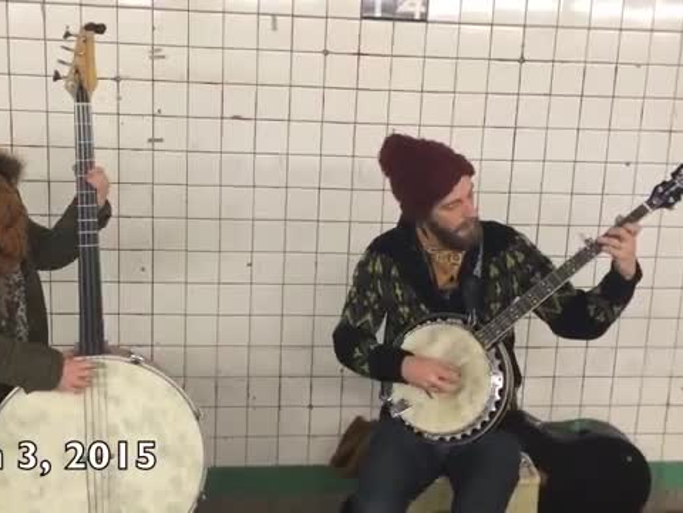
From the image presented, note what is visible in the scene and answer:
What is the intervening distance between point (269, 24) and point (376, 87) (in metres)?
0.36

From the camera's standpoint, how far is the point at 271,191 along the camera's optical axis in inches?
107

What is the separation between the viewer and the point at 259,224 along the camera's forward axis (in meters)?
2.73

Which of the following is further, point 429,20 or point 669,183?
point 429,20

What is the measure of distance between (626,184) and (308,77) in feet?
3.49

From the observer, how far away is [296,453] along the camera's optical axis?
2905 millimetres

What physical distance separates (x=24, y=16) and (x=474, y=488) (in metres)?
1.75

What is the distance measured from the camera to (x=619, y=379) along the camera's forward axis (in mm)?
3020

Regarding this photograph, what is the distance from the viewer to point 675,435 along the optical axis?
10.1ft

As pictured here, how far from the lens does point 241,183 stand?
2687mm

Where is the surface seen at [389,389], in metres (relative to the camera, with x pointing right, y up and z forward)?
(0.12, -0.34, 2.34)

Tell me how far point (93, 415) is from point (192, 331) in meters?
0.72

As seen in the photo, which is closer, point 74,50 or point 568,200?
point 74,50

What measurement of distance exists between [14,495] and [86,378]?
0.32m

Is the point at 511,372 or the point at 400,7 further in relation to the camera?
the point at 400,7

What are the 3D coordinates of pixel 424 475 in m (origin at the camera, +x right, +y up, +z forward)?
(0.21, -0.55, 2.28)

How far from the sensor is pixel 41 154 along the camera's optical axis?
8.43 ft

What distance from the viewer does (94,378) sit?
204 centimetres

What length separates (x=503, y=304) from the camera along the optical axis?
2.36 meters

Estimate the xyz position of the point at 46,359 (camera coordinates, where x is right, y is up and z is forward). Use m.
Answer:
(-0.65, -0.23, 1.96)

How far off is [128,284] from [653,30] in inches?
69.9
